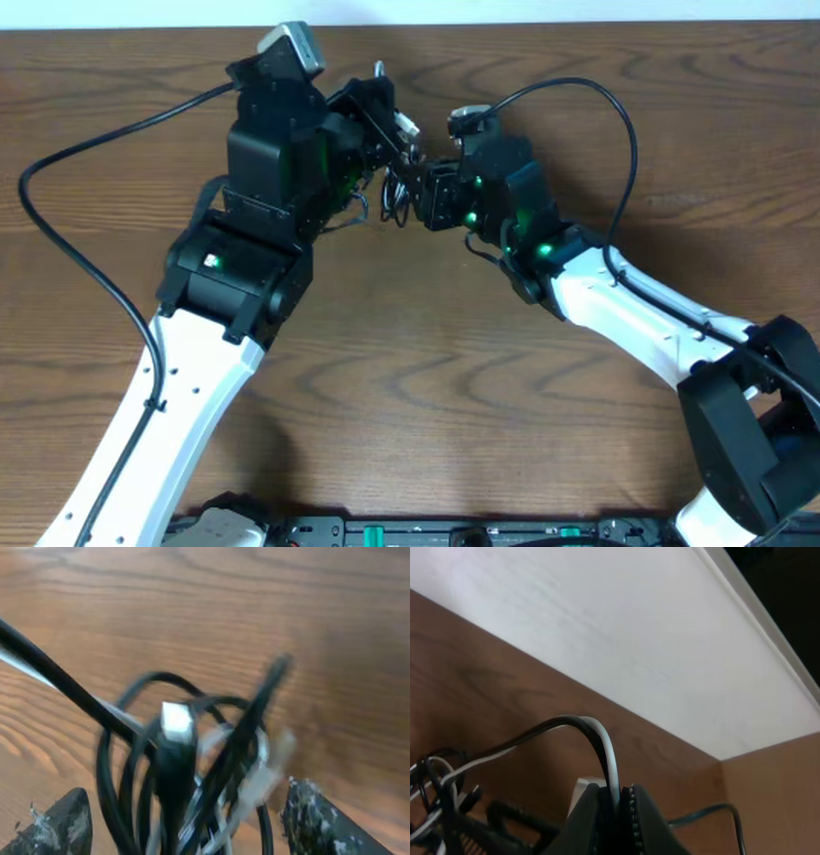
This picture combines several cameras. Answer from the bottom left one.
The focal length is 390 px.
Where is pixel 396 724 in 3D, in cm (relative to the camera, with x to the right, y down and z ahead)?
(10.9, 1.3, 23.1)

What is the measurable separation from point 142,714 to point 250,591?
0.14 m

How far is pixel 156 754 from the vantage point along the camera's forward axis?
0.383ft

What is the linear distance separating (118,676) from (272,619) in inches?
5.77

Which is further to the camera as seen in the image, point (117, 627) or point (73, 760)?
point (117, 627)

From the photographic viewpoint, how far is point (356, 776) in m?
0.23

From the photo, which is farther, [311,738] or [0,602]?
[0,602]

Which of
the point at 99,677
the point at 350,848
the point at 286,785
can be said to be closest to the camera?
the point at 350,848

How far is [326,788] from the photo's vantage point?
0.23 m

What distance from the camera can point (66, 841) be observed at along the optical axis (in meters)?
0.08

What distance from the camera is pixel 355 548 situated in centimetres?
29.4

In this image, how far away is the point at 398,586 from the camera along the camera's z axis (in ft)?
0.87

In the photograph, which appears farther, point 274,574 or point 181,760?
point 274,574

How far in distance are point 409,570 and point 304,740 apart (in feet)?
0.45

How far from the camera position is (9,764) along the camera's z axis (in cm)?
37.4

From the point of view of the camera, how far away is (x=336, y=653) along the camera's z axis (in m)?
0.27

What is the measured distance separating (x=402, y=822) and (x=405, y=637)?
0.11 m

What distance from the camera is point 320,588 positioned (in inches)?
11.57

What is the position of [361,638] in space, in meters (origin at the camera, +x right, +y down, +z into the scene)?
(0.102, -0.041, 0.262)

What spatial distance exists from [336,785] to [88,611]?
1.035 feet

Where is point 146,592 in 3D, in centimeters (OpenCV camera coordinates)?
(-6.0, -11.0, 38.8)

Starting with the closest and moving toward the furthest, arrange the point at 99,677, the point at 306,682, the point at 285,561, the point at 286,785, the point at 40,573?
the point at 286,785 → the point at 306,682 → the point at 285,561 → the point at 99,677 → the point at 40,573

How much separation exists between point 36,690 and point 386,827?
1.125ft
